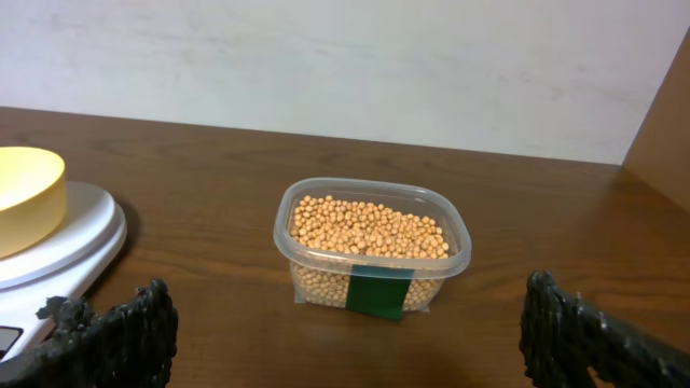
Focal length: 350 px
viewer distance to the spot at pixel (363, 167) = 52.4 centimetres
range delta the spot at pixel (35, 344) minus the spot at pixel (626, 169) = -38.3 centimetres
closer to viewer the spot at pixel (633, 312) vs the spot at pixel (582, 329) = the spot at pixel (582, 329)
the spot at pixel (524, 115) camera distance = 60.7 centimetres
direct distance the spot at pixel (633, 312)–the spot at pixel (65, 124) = 80.7 centimetres
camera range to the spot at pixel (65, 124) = 57.9 centimetres
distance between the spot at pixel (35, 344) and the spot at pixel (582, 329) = 31.1 centimetres
